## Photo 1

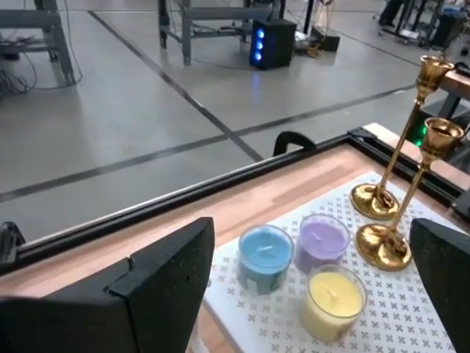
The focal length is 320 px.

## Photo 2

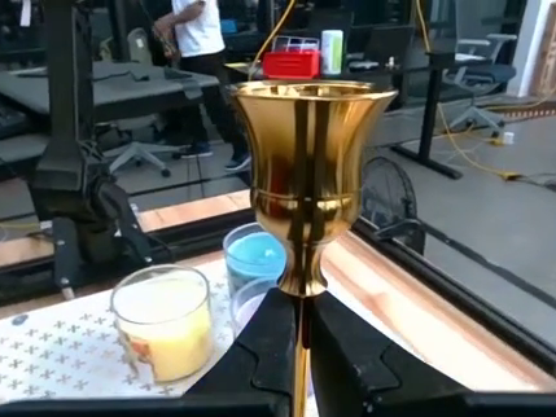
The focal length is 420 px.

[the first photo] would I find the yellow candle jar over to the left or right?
right
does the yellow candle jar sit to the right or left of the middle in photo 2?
left
